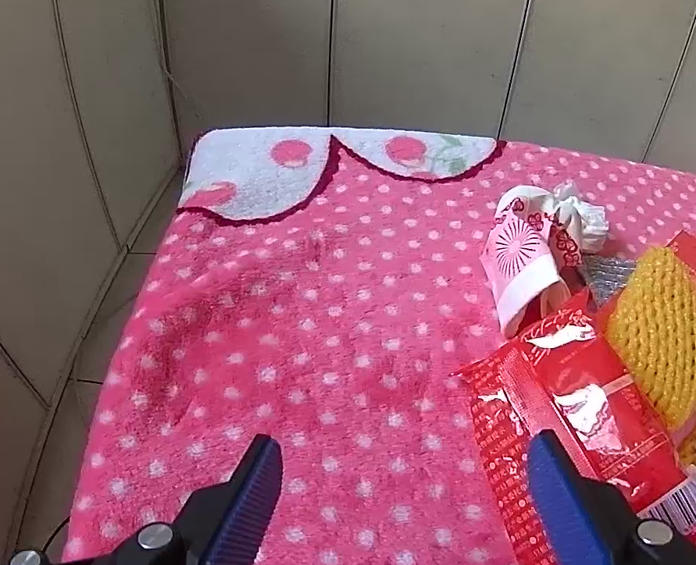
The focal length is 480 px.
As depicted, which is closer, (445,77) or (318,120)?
(445,77)

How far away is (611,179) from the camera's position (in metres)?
0.33

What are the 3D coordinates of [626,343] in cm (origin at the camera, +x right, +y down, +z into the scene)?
(11.4, 2.4, 17.4)

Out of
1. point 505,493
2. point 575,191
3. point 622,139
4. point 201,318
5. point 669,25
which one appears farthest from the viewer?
point 622,139

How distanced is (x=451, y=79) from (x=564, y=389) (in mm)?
962

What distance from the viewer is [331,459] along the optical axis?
0.19 metres

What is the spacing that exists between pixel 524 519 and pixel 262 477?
0.365ft

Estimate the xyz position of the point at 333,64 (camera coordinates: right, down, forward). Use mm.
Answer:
(-43, -475, 975)

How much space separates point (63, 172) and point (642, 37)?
45.76 inches

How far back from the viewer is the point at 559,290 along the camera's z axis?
0.655 feet

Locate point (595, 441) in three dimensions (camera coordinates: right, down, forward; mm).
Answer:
(82, 53, 140)

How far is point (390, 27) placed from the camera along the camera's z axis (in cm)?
90.4

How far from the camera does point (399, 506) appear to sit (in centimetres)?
17.2

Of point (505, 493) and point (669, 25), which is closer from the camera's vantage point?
point (505, 493)

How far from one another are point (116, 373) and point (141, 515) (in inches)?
2.69

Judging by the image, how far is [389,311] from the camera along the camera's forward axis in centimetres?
24.4

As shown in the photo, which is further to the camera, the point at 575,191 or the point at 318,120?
the point at 318,120

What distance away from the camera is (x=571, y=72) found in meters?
0.92

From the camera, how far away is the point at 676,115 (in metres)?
0.93

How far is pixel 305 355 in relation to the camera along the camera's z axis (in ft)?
0.73

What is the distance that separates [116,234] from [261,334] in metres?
0.78

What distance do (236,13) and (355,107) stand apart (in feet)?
1.15

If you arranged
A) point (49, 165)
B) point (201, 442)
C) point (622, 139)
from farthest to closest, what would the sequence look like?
point (622, 139) > point (49, 165) > point (201, 442)
